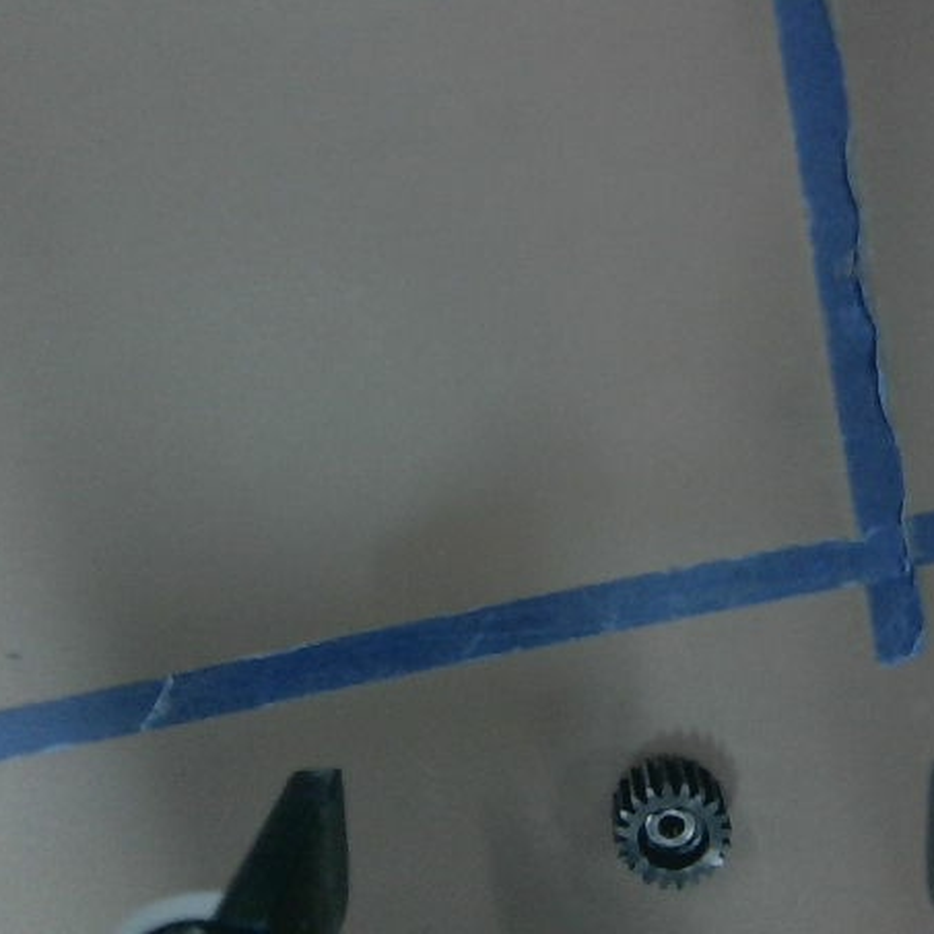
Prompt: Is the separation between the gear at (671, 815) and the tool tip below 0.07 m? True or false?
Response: True

